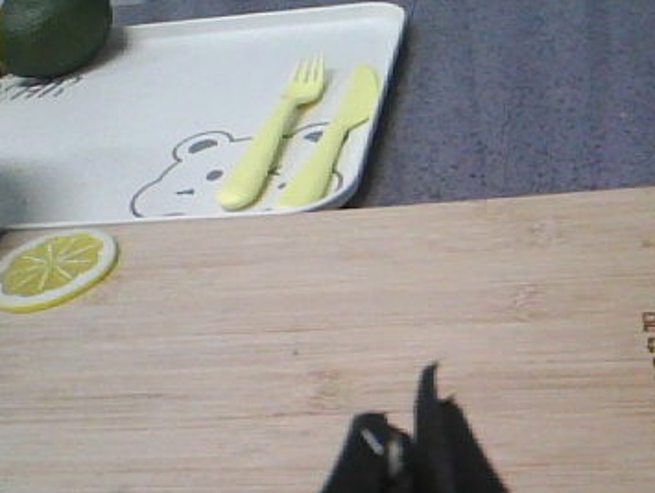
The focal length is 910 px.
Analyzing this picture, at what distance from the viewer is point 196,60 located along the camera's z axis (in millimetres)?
645

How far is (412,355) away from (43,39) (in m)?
0.414

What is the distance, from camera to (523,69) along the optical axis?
1.800ft

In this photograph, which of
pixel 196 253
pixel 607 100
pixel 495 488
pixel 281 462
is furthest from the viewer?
pixel 607 100

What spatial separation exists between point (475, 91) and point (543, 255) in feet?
0.638

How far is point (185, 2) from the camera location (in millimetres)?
771

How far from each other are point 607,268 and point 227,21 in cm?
40.7

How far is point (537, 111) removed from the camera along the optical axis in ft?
1.648

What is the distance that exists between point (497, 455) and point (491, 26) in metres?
0.390

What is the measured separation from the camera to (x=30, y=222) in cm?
50.0

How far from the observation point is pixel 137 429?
0.334m

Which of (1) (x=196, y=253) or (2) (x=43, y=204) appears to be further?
(2) (x=43, y=204)

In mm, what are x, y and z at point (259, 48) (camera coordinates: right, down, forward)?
(-48, -139, 640)

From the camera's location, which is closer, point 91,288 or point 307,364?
point 307,364

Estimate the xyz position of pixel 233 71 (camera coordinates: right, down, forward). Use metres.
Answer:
(-0.063, -0.119, 0.619)

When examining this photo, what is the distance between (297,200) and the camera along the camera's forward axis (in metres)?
0.456

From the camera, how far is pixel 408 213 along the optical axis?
1.348 ft

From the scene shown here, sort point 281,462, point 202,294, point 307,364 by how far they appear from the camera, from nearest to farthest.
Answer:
point 281,462
point 307,364
point 202,294

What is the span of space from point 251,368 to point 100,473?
0.064 metres

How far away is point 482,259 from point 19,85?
0.420 metres

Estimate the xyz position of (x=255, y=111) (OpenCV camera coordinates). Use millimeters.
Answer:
(-44, -83, 563)

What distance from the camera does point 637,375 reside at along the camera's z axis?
11.95 inches

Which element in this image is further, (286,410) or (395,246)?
(395,246)
